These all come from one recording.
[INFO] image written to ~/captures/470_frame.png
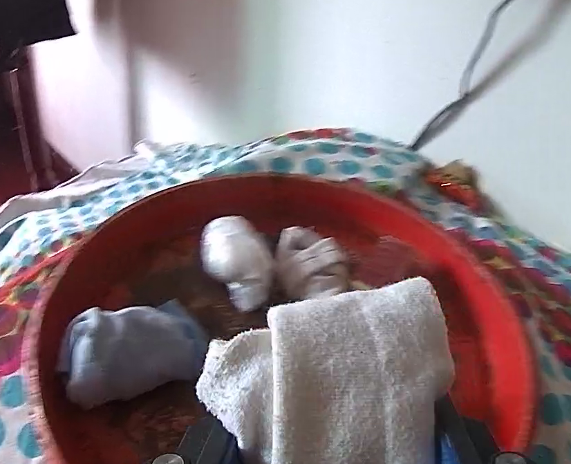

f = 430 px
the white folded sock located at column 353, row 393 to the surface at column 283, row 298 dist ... 22.2 centimeters.
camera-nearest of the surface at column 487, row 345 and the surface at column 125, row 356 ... The surface at column 125, row 356.
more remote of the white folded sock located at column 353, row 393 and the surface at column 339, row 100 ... The surface at column 339, row 100.
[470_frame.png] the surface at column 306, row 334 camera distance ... 9.5 centimeters.
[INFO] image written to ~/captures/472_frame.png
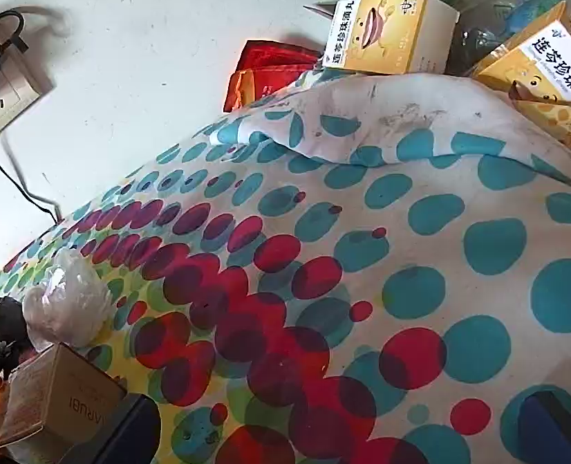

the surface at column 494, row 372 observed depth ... 11.2 centimeters.
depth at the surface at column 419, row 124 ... 19.2 centimeters.
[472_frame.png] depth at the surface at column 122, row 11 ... 30.6 centimeters.
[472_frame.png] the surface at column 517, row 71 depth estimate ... 17.9 centimeters.
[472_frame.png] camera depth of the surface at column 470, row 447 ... 10.1 centimeters.
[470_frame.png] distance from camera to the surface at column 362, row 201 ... 36.9 centimeters.
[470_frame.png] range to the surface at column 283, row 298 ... 30.8 centimeters.
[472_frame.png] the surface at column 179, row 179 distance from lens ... 32.2 centimeters.
